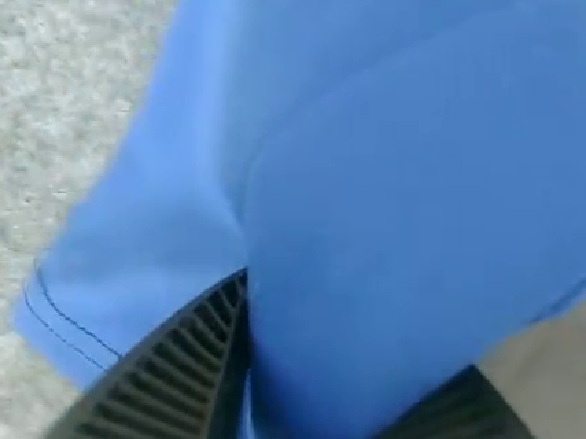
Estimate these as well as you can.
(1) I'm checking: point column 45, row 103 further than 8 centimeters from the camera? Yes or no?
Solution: yes
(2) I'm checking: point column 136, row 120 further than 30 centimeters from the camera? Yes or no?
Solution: no
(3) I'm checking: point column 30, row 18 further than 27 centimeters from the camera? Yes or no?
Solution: no
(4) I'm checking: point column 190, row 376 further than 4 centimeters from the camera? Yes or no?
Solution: yes
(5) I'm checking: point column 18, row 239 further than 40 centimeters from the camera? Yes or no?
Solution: no
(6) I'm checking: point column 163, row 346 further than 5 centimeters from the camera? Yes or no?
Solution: yes
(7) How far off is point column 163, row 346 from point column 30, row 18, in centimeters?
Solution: 13.6 centimeters
